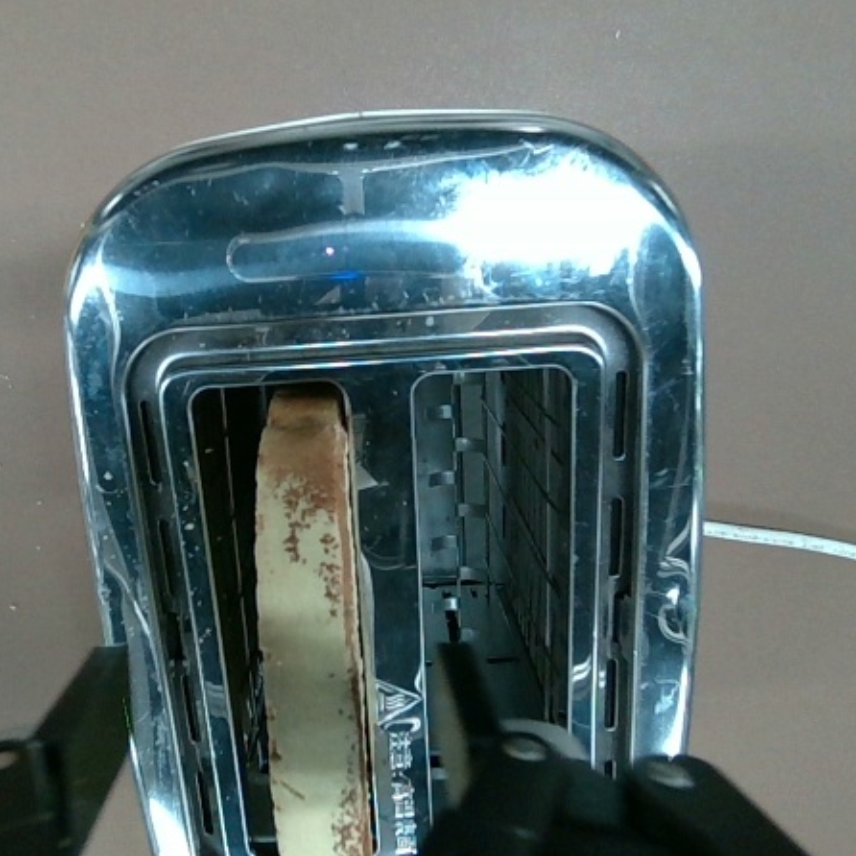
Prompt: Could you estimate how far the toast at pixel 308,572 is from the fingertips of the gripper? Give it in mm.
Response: 37 millimeters.

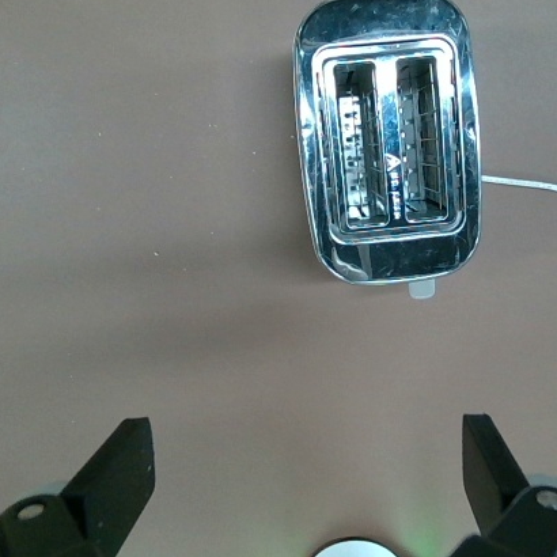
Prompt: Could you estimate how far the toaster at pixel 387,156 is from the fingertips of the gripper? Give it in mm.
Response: 317 millimeters.

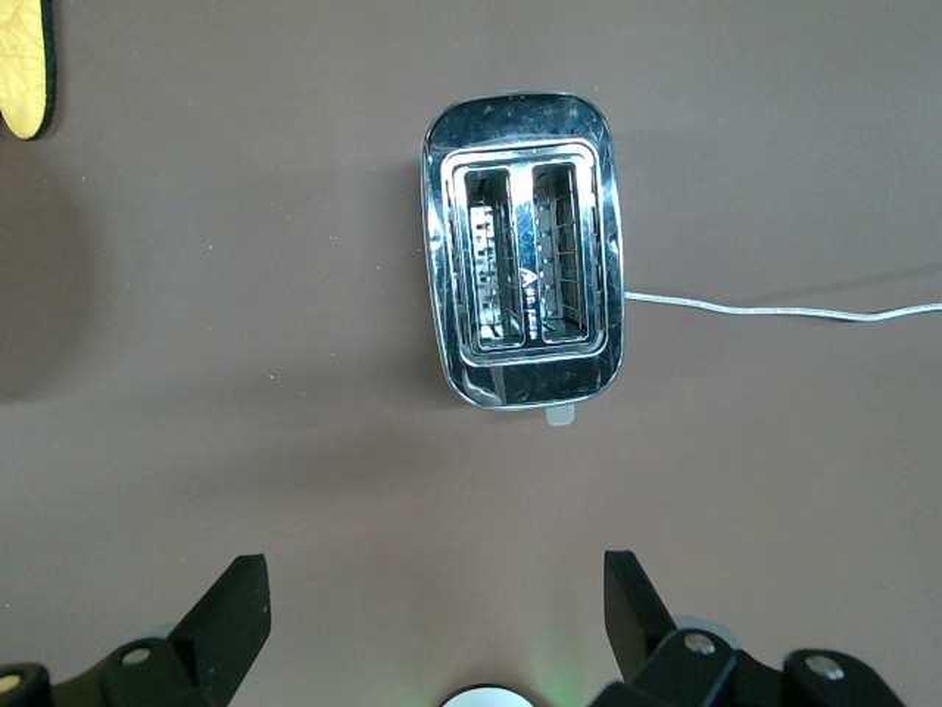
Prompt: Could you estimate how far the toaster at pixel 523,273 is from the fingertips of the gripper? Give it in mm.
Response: 315 millimeters.

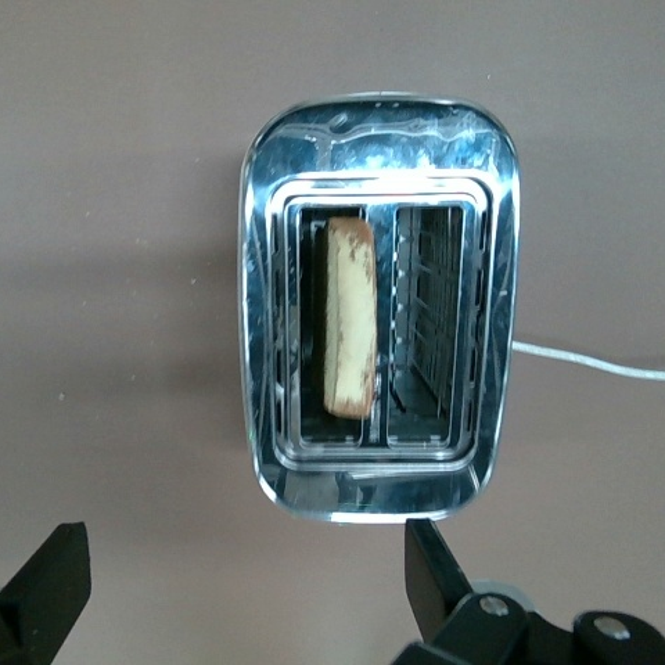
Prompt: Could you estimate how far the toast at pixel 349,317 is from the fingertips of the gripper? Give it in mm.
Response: 124 millimeters.

